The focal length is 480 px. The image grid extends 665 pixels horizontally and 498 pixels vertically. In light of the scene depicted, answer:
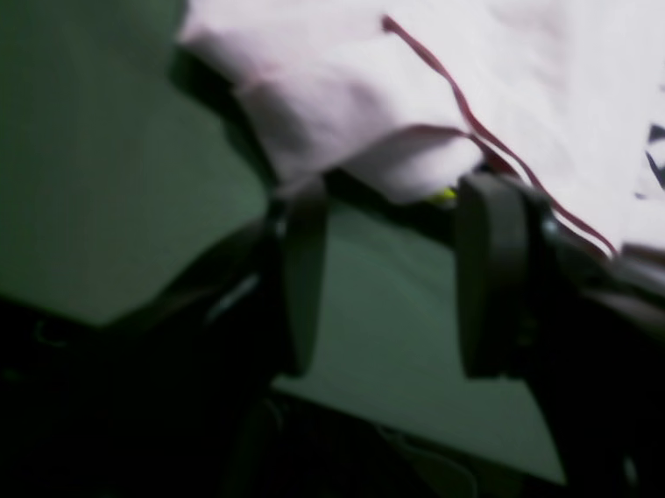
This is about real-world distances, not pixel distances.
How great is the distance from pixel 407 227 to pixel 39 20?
6.97 inches

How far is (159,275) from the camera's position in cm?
21.0

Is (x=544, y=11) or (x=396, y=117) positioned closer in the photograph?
(x=396, y=117)

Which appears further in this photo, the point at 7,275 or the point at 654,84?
the point at 654,84

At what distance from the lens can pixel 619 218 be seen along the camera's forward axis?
21.6 centimetres

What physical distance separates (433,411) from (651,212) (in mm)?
152

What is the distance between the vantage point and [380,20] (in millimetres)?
228

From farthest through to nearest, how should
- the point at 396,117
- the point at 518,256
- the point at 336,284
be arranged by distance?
the point at 336,284 → the point at 396,117 → the point at 518,256

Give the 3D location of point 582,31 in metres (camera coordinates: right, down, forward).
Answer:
(0.132, -0.115, 0.232)

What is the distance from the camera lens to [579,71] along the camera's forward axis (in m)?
0.229

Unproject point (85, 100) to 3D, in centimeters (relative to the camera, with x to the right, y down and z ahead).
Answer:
(-9.9, -6.1, 20.6)

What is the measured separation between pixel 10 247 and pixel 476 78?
208mm

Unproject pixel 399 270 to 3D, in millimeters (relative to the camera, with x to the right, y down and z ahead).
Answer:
(34, 10, 235)

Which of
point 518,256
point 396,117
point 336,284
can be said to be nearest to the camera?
point 518,256

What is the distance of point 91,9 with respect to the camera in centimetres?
20.7

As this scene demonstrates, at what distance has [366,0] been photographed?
23.0cm

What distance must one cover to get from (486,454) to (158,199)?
20.1cm

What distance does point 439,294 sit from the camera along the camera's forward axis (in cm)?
23.9

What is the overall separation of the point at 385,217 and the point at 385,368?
74mm

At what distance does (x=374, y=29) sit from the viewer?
0.227 meters

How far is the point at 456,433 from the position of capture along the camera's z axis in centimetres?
23.8

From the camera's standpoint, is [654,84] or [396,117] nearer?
[396,117]

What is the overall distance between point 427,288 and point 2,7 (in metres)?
0.214
